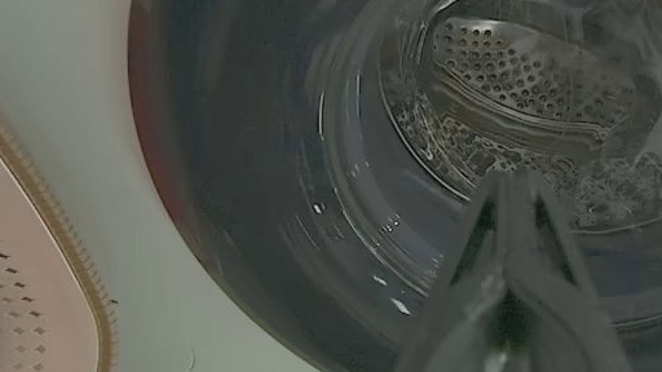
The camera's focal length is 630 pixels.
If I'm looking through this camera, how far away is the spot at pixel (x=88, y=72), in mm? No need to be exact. 431 mm
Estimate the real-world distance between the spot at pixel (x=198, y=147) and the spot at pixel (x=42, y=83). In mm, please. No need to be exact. 119 mm
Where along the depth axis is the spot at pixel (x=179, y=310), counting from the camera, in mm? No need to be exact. 570 mm
